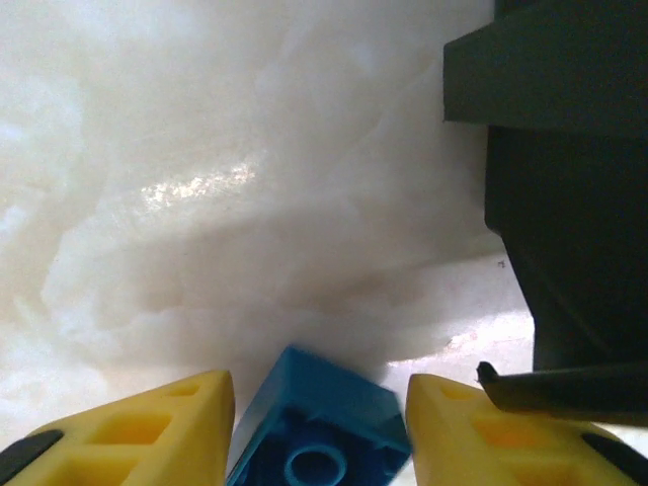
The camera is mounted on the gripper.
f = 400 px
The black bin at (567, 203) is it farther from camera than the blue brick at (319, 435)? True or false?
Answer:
False
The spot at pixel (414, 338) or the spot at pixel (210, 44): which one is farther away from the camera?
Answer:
spot at pixel (414, 338)
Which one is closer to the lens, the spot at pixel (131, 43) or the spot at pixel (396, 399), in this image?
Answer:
spot at pixel (131, 43)
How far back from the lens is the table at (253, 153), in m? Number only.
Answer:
0.086
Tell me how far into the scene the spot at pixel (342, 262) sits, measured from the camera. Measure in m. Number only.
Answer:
0.094
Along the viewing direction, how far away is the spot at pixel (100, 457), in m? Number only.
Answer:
0.058
